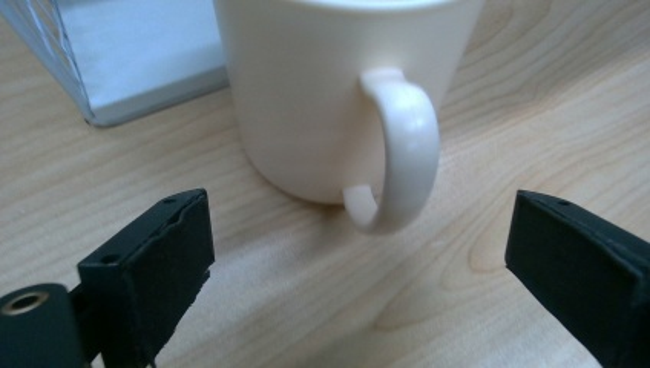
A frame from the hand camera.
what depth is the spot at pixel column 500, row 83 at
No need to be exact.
About 19 cm.
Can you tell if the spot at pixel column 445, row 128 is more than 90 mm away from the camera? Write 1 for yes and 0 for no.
1
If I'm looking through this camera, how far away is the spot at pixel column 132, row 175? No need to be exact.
About 15 cm.
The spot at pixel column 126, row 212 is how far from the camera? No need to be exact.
About 14 cm.
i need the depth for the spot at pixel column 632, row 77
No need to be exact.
About 20 cm.
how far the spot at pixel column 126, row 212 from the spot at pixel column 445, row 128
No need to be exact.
About 16 cm.
